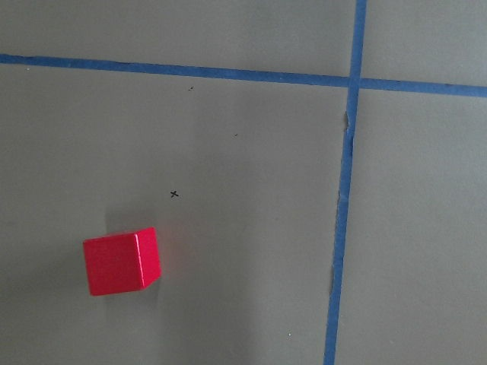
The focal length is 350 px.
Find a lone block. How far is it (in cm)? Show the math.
Position in the image: (122, 261)
Edge pixels: (86, 267), (159, 257)
Size in pixels = sqrt((159 - 86)^2 + (267 - 257)^2) = 74 px
Physical size ≈ 6.6 cm
Depth = focal length * physical size / size in pixels = 350 * 6.6 / 74 = 31.2 cm
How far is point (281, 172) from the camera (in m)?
0.343
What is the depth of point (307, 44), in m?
0.344
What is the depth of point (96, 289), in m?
0.303
